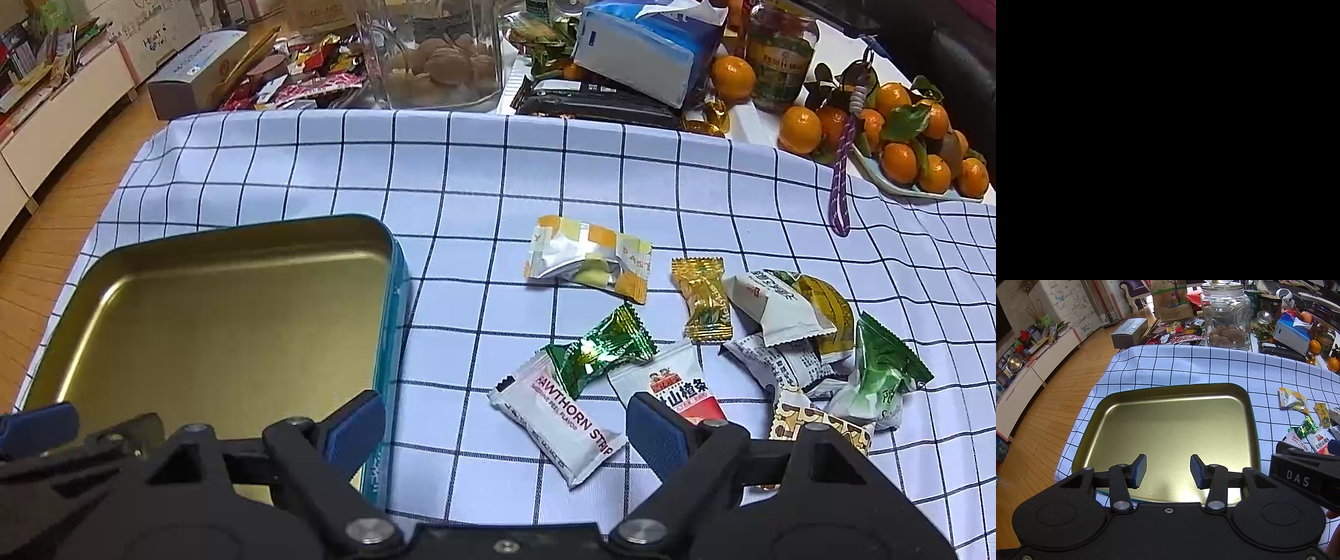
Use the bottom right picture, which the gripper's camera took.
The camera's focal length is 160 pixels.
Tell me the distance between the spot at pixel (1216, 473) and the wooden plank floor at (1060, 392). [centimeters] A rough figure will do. 144
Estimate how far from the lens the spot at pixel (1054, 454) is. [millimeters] 738
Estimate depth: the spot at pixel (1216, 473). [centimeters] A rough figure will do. 9
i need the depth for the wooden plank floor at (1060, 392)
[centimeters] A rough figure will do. 113
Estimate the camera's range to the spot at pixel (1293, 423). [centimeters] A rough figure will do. 23
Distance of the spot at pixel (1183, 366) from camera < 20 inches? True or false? True
